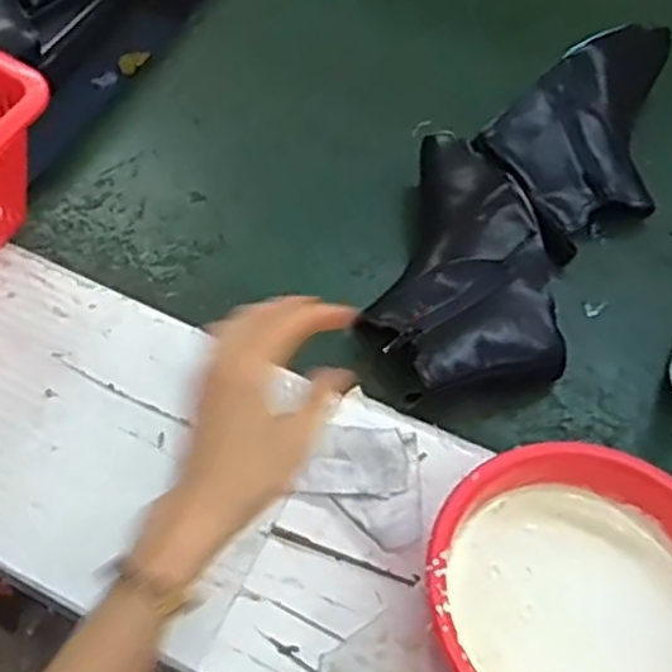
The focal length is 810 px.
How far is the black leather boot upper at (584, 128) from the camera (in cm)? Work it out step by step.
Opposite edges: (487, 156), (669, 31)
Real size ~ 20.9 cm
Apparent size = sqrt((669 - 487)**2 + (156 - 31)**2) = 221 px
Depth = focal length * real size / apparent size = 810 * 20.9 / 221 = 76.6 cm
